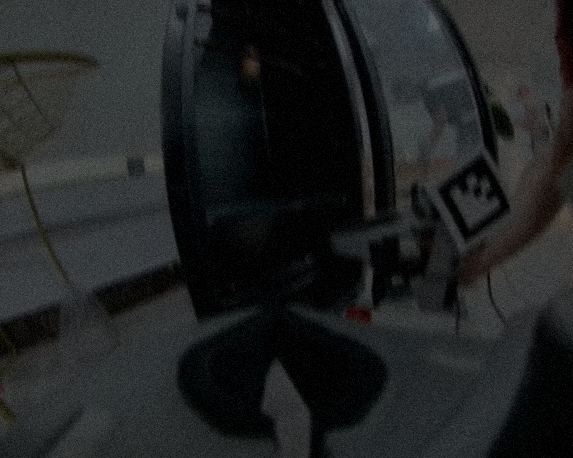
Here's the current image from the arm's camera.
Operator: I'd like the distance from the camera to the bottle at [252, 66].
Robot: 41.0 centimeters
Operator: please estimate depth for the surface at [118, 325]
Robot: 32.6 centimeters
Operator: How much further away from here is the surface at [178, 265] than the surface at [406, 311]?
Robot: 19.2 centimeters
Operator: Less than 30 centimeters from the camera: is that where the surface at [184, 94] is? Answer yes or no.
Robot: yes
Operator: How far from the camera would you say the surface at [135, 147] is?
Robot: 50.6 centimeters
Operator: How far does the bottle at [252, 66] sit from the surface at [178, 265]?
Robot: 72.0 centimeters
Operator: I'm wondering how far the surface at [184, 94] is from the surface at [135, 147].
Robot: 66.1 centimeters
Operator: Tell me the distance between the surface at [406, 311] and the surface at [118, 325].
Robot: 75.2 centimeters
